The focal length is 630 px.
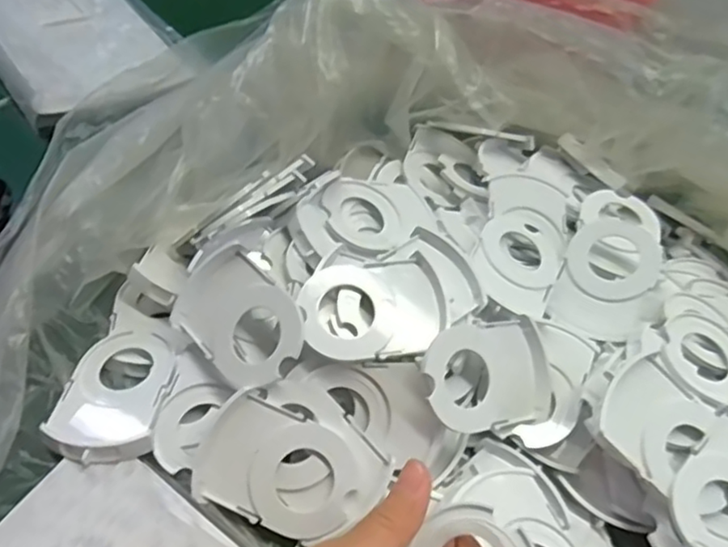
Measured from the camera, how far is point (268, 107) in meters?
0.41

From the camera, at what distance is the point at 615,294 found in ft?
1.25

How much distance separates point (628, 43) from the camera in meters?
0.43

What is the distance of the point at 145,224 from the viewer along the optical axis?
38.7cm

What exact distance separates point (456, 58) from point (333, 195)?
5.28 inches

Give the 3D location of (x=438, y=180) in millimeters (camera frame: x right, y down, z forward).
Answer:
(54, -68, 456)

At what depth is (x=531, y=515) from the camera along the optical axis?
0.31m

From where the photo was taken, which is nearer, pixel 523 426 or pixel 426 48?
pixel 523 426

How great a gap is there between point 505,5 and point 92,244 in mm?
311

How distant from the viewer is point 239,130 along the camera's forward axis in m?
0.40

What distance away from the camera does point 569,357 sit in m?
0.35

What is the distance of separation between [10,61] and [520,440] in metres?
0.49

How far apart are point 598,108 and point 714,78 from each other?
0.247 feet

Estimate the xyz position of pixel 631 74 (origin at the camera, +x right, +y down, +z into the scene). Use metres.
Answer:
(0.170, -0.127, 0.399)

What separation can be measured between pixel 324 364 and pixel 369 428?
0.132 feet

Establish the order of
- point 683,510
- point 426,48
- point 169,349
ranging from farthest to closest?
point 426,48 > point 169,349 > point 683,510

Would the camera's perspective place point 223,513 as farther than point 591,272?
No

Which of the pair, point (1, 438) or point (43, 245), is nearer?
point (1, 438)

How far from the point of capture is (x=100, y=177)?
36.4 cm

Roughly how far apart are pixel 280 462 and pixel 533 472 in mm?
131

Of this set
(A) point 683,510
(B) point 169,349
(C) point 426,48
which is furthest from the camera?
(C) point 426,48

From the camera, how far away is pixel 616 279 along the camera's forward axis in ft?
1.25

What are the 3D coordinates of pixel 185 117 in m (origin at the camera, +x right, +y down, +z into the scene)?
(-0.117, -0.102, 0.413)
